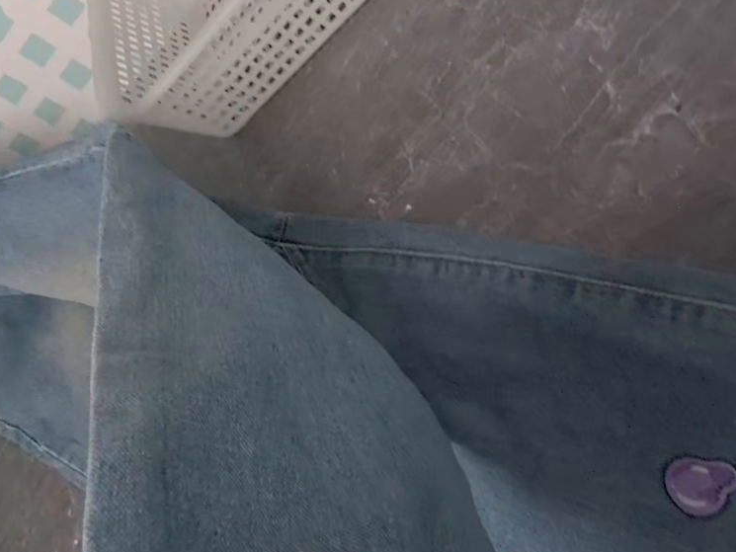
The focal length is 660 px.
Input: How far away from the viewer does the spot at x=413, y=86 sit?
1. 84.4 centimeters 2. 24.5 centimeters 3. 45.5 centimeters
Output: 3
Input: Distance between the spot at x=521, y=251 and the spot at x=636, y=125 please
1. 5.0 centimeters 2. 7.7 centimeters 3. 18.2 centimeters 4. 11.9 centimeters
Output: 2
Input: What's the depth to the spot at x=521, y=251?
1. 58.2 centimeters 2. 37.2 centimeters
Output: 2
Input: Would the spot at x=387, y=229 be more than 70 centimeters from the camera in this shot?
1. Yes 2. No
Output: 2
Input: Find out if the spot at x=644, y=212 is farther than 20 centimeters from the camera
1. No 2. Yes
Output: 2
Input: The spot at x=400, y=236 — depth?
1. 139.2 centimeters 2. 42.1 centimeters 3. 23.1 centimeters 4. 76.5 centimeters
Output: 2
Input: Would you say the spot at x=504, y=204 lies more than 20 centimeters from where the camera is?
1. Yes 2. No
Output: 1
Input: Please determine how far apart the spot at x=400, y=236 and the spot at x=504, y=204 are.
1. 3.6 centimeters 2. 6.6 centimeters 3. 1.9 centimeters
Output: 2
